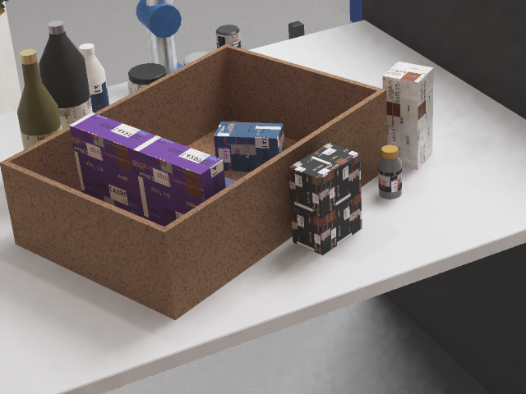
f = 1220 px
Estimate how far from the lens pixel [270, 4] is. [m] Its depth is about 5.22 m.
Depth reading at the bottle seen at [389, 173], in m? The depth is 2.24 m.
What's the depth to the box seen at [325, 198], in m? Somewhere near 2.07 m.
